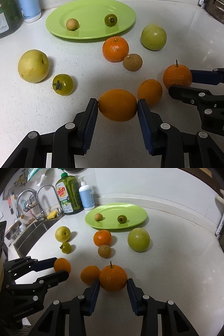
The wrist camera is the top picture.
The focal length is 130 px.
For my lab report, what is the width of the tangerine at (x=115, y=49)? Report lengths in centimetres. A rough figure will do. approx. 4 cm
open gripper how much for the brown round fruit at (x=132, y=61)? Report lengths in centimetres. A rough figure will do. approx. 3 cm
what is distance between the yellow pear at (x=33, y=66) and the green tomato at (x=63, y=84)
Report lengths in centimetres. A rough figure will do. approx. 5 cm
